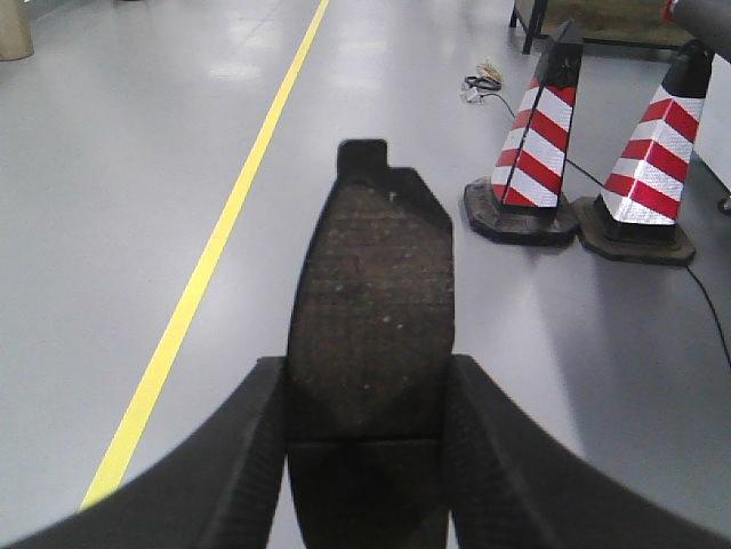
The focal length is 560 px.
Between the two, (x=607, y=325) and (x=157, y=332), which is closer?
(x=157, y=332)

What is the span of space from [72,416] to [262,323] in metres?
0.48

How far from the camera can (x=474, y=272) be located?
1.76m

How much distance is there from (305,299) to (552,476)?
61 millimetres

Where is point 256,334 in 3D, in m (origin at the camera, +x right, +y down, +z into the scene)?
(-0.282, 0.205, 1.478)

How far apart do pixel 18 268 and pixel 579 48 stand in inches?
68.42

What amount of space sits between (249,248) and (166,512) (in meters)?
1.73

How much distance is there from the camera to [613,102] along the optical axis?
3000 mm

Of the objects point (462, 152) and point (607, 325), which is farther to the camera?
point (462, 152)

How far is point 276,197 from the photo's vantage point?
202.3cm

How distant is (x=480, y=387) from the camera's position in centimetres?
10.8

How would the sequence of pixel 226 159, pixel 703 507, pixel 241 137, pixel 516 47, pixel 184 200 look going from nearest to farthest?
pixel 703 507 < pixel 184 200 < pixel 226 159 < pixel 241 137 < pixel 516 47

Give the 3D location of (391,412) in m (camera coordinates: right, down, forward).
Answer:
(0.006, 0.033, 0.119)

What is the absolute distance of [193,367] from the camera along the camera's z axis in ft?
4.53

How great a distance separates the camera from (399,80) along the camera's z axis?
9.952 feet

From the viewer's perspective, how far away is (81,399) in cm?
128.7

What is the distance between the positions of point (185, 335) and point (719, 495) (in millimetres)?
1278

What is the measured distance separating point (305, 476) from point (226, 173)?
83.17 inches

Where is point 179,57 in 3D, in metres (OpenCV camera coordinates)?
(-1.005, -1.084, 3.100)

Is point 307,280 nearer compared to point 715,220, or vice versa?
point 307,280

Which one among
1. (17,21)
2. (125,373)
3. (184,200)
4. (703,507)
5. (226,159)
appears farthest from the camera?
(17,21)

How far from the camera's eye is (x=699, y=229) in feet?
6.69

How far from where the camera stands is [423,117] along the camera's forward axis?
2676 mm
